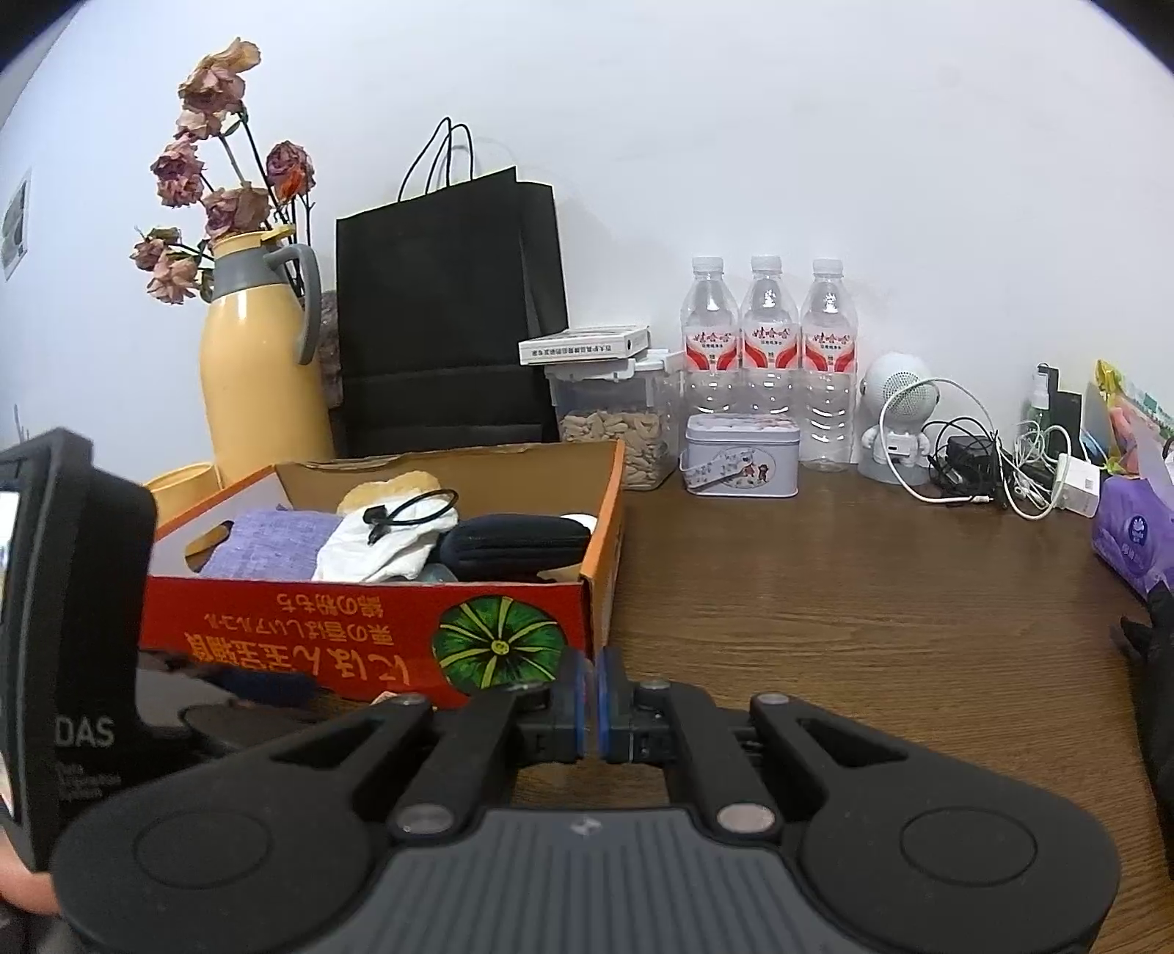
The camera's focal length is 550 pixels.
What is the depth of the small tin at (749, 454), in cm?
49.3
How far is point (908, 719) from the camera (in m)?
0.203
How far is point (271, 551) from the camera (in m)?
0.286
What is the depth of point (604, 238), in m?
0.545
